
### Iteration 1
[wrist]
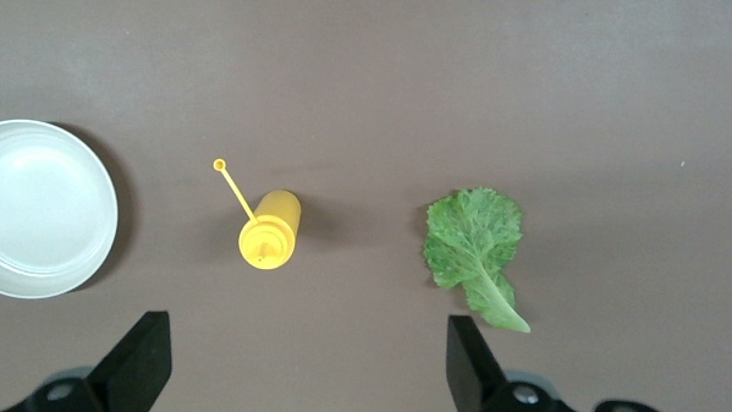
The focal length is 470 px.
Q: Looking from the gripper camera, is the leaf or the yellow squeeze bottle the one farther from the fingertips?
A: leaf

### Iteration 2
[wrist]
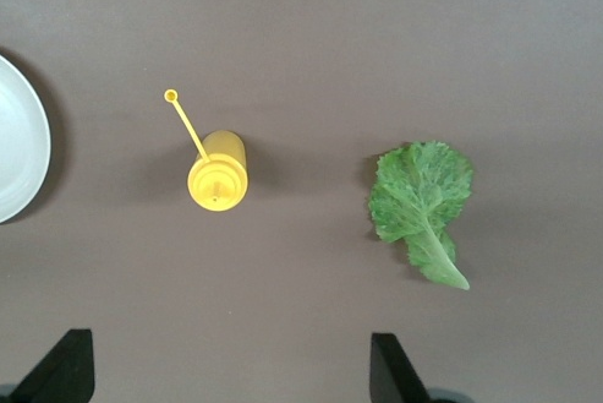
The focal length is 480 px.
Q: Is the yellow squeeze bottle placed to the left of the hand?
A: Yes.
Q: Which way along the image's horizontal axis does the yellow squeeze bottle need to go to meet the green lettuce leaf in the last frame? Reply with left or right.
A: right

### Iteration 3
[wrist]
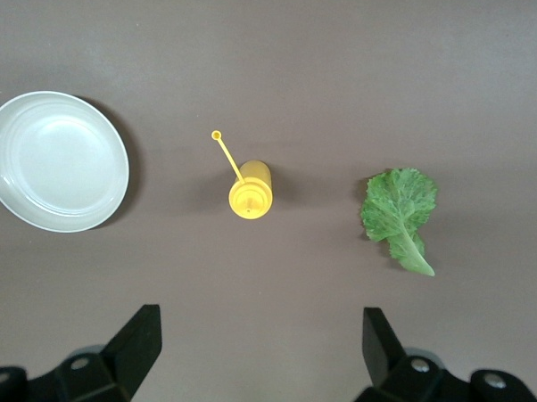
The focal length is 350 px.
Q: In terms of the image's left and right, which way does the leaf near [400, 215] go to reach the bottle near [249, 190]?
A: left
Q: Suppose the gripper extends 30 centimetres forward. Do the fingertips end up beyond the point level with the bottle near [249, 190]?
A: Yes.
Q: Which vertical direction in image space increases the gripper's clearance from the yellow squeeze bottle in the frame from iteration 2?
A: down
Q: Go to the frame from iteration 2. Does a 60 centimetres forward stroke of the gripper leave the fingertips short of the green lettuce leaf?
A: No.
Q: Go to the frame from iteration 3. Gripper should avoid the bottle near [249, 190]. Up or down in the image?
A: down
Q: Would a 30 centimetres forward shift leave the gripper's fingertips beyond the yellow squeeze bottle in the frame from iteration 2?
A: Yes.
